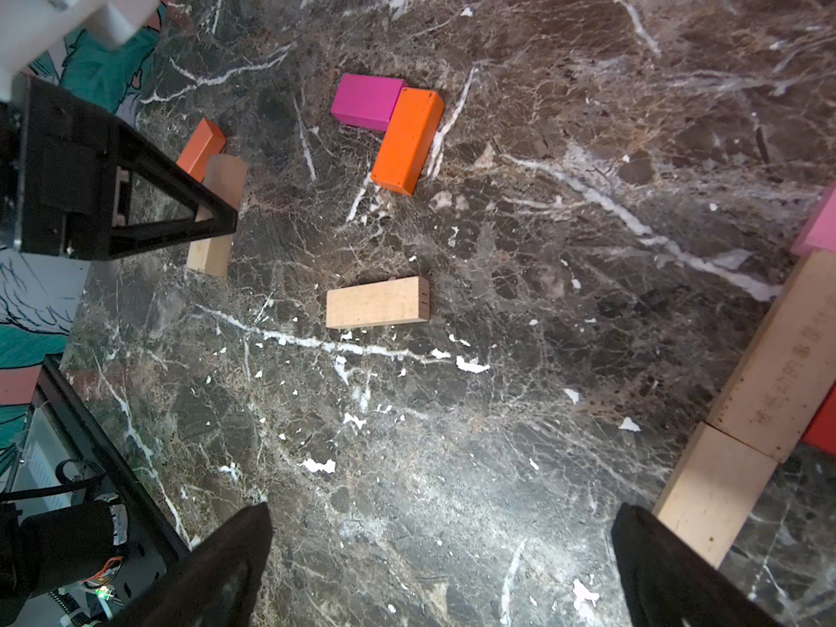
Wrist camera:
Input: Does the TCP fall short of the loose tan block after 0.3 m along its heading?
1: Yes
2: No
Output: 2
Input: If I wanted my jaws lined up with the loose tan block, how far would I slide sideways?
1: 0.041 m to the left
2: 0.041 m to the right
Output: 1
